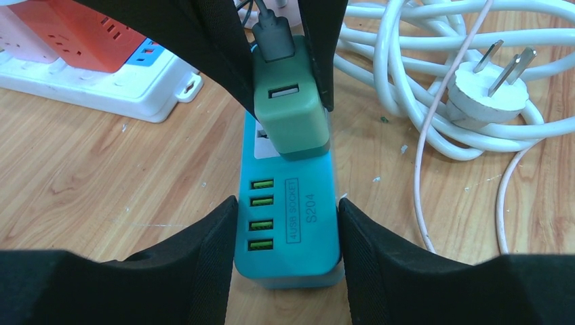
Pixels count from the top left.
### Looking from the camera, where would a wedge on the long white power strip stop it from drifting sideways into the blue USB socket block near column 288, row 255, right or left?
right

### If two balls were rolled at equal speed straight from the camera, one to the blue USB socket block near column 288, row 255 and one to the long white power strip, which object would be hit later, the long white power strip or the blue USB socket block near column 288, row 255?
the long white power strip

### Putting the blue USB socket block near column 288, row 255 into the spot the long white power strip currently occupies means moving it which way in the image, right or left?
left

